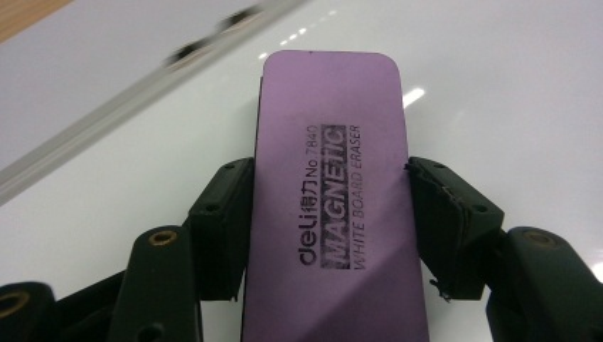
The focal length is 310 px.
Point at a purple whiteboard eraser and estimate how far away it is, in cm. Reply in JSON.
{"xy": [333, 285], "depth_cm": 7.8}
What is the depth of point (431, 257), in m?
0.078
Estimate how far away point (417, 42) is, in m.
0.153
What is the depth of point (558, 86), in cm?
13.5
